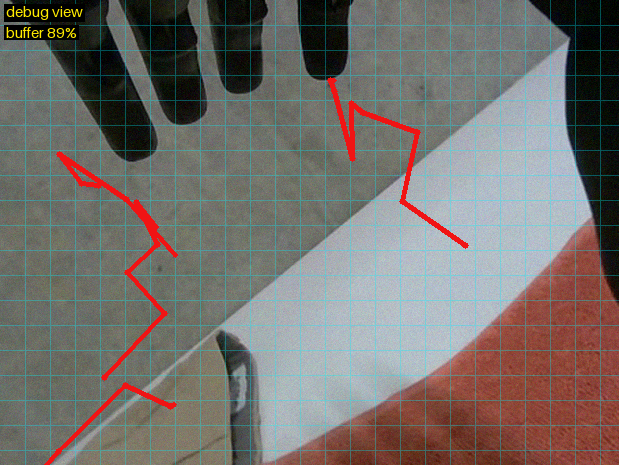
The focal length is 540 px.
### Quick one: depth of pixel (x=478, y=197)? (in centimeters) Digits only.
49.2

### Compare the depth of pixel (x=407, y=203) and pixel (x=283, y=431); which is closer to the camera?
pixel (x=283, y=431)

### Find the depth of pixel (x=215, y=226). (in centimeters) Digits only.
66.2

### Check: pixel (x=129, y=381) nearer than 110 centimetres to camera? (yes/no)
Yes

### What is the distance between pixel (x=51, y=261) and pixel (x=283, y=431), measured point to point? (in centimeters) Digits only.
38.3

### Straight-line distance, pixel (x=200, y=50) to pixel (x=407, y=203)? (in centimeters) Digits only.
29.7

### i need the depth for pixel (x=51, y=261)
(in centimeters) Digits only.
60.7

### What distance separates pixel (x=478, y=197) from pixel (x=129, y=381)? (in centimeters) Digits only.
45.3

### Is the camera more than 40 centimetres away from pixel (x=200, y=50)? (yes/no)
Yes

